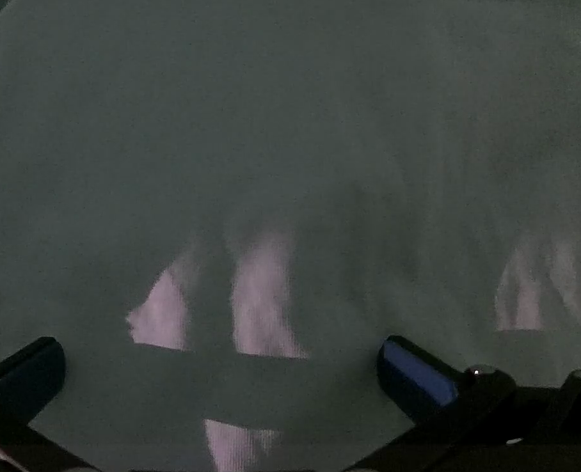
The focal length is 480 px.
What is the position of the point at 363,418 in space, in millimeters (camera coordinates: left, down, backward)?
(-23, 54, -133)

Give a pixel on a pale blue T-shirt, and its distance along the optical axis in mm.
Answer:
[235, 97], 180 mm

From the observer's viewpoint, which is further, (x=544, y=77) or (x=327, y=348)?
(x=544, y=77)

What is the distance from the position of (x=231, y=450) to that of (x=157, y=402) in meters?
0.026

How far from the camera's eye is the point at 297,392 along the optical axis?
134mm

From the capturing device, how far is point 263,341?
139 mm

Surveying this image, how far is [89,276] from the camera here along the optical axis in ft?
0.469

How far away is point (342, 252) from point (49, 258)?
0.316 ft

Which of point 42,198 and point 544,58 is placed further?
point 544,58

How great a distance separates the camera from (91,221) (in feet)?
0.497

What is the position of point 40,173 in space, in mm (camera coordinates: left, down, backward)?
(91, -23, -157)

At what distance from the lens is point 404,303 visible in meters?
0.152

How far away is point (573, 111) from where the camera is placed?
8.19 inches

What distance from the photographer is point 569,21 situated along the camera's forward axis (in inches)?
9.73

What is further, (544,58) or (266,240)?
(544,58)

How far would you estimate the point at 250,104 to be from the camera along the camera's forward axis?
17.9 centimetres

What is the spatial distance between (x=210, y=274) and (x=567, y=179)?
0.158 m

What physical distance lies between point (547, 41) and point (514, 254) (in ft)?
0.487
